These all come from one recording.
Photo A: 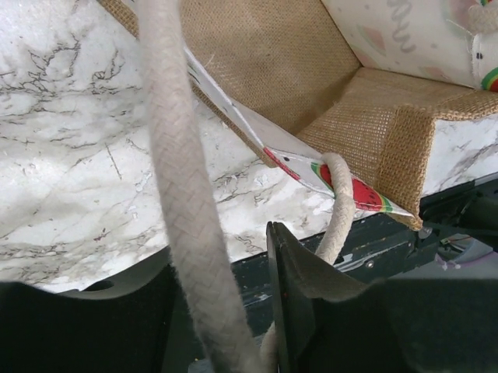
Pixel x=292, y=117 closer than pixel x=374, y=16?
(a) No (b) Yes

a

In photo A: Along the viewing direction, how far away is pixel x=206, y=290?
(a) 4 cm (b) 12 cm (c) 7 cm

c

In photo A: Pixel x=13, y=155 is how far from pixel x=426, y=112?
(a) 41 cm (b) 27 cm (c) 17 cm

b

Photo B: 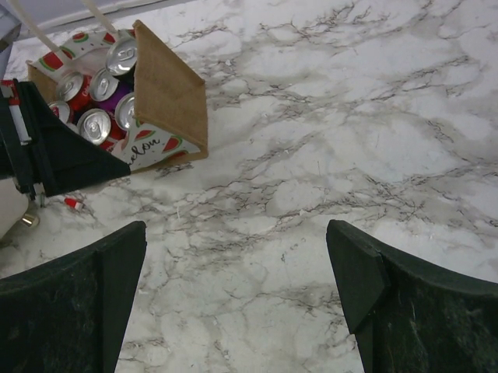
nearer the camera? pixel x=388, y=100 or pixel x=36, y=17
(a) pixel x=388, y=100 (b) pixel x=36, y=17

a

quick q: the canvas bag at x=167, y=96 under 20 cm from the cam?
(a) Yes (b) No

b

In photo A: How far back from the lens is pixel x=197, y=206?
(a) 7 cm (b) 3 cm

a

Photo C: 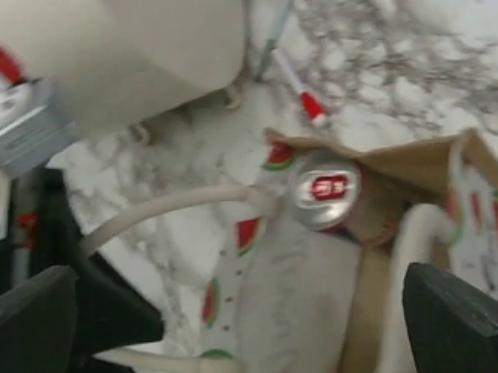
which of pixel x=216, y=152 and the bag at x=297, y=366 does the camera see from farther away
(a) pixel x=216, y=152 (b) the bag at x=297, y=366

a

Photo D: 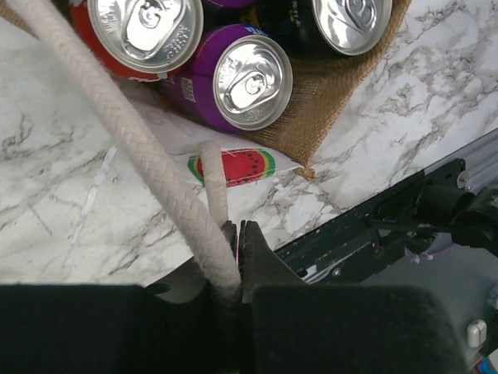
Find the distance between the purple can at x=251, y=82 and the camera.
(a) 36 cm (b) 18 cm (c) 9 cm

b

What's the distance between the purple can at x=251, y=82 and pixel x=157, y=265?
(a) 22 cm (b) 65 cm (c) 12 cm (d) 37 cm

a

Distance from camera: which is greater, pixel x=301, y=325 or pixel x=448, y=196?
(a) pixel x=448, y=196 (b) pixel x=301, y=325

a

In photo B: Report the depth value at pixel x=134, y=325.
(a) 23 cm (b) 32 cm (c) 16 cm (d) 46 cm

d

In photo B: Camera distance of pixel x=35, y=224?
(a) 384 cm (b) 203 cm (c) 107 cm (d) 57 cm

d

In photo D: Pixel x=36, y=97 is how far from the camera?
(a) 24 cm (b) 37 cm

a

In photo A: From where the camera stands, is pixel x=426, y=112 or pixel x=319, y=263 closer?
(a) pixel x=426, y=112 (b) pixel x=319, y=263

b

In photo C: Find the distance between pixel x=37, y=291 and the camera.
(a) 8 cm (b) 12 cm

b

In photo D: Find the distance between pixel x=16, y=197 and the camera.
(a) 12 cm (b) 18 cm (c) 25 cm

c

